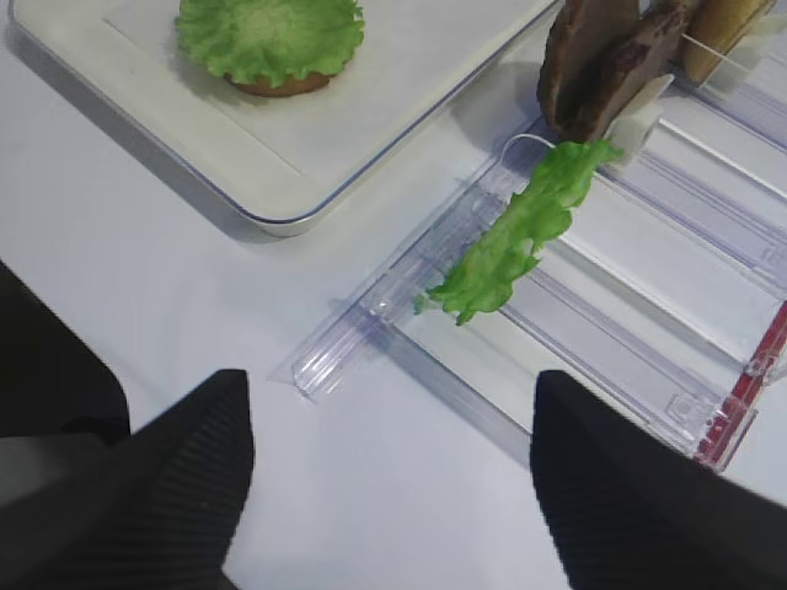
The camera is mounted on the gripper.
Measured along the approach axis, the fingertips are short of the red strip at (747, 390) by 15.6 cm.
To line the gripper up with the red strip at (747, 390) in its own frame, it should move 17.8 cm right and 9.7 cm down.
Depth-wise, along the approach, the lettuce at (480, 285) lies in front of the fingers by 12.4 cm.
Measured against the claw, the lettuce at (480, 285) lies right.
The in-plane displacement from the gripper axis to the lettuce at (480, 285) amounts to 3.6 cm right and 2.7 cm down.
